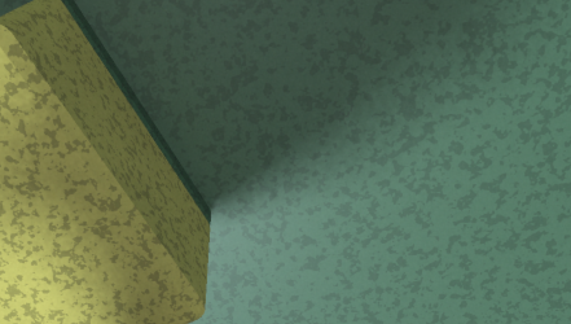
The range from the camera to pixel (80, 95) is 0.095 metres.
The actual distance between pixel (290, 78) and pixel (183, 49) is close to 0.025 metres.
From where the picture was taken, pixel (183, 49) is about 0.121 metres away.
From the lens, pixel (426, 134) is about 0.136 metres away.
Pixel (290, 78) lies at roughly 0.127 metres from the camera.
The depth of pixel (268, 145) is 0.133 metres.
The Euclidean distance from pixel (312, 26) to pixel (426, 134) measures 0.038 metres.
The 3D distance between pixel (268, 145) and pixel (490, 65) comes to 0.052 metres.
